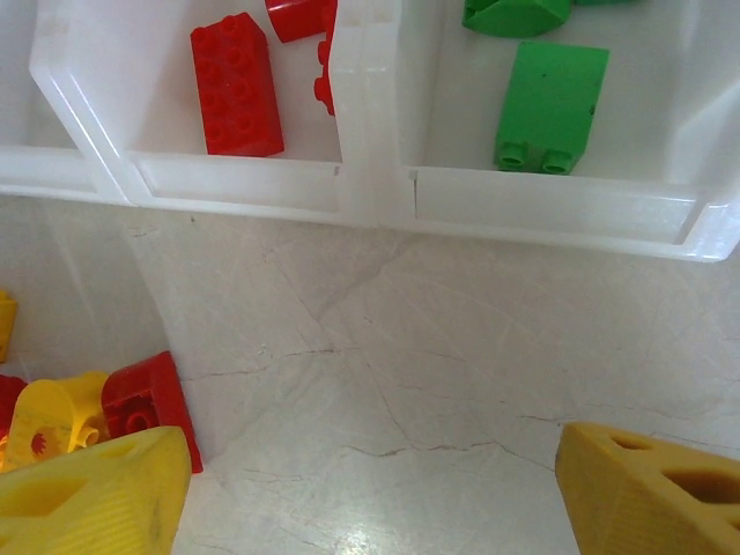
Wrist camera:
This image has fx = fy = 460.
Question: If someone meant to list the red lego at (229,49) and the green brick at (553,91) from right to left but mistakenly went left to right, which would they name first, the green brick at (553,91) or the red lego at (229,49)?
Answer: the red lego

Question: Swiping on a touchscreen showing this image from the red lego at (229,49) straight over to the green brick at (553,91), would the swipe go left or right?
Answer: right

